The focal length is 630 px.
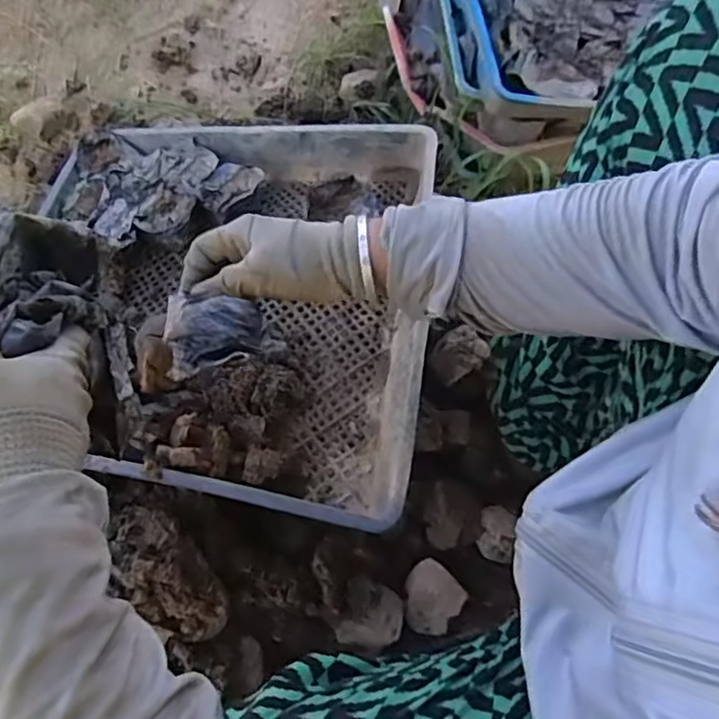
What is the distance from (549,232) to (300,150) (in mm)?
402

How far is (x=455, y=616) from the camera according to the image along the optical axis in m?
0.622

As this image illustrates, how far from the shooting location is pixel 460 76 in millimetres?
762

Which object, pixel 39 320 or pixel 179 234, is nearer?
pixel 39 320

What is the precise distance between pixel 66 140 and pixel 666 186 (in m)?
0.790

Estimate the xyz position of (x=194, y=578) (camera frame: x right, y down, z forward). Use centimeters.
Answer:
(-13.3, 17.5, 50.2)

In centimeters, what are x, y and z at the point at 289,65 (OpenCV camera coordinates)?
(-11.0, -45.2, 95.5)

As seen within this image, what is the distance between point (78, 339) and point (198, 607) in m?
0.296

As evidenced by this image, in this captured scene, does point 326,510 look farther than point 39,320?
Yes

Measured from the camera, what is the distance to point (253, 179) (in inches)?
26.16

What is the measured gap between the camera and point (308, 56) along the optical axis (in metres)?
0.955

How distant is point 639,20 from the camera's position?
0.791 metres

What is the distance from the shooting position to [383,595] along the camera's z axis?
0.597 metres

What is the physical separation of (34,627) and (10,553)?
24 millimetres

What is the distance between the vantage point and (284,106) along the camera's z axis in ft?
2.989

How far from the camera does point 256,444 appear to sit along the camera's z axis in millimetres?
549

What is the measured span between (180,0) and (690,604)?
109.5cm

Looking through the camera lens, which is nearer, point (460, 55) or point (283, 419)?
point (283, 419)

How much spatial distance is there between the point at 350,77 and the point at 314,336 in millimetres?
478

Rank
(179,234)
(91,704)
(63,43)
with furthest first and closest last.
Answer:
1. (63,43)
2. (179,234)
3. (91,704)

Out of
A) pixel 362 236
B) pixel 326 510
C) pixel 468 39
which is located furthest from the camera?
pixel 468 39

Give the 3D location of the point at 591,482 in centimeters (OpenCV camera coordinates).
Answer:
(12.8, 6.8, 37.5)

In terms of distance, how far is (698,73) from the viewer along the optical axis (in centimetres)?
42.2
